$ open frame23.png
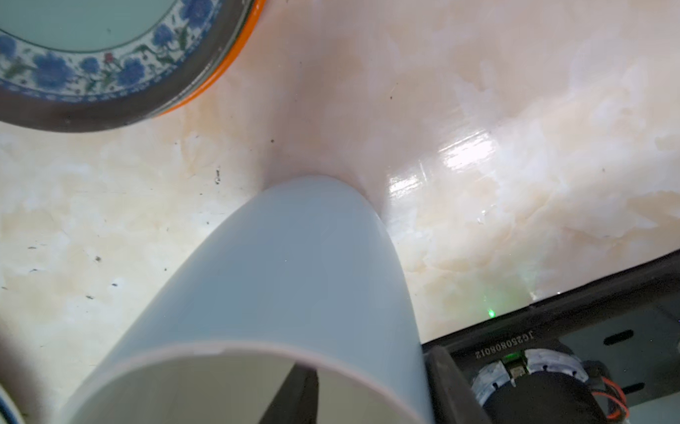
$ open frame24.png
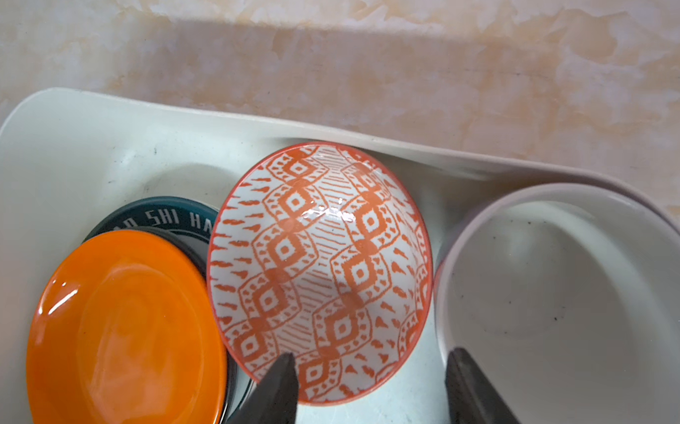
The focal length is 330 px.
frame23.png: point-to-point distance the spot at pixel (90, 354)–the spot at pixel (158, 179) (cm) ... 12.1
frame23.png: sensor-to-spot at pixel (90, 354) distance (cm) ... 21.9
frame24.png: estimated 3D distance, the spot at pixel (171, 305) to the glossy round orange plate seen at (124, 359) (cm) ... 5.4
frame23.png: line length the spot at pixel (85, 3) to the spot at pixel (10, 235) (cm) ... 12.7
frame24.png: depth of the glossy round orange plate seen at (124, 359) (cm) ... 24.4
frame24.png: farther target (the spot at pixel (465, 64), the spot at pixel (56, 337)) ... spot at pixel (56, 337)
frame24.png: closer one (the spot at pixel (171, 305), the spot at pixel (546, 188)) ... spot at pixel (546, 188)
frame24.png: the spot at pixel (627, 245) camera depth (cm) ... 11.8
